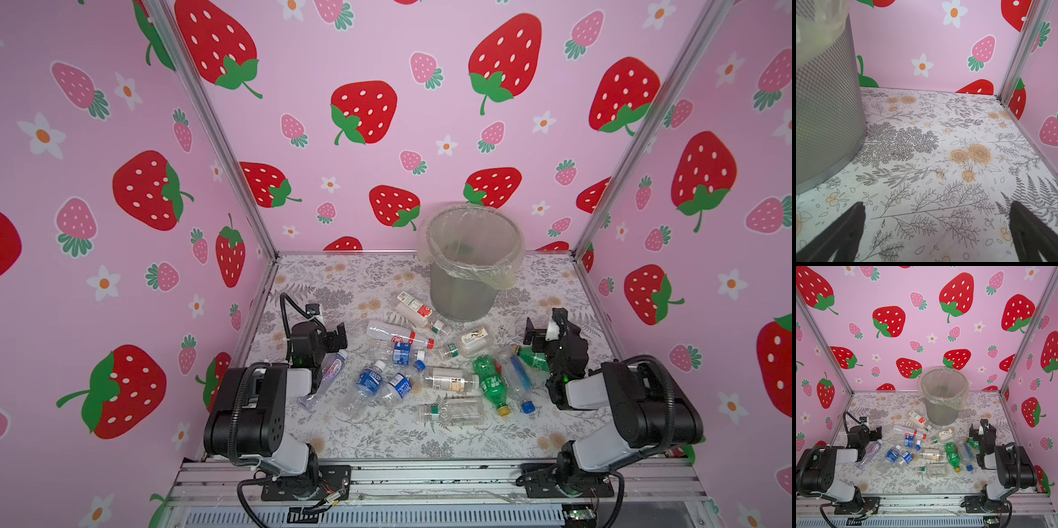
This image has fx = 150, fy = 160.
the bin at (x=796, y=125) from fingertips, gripper axes: 138 millimetres to the left, then 22 millimetres up, then 72 millimetres forward
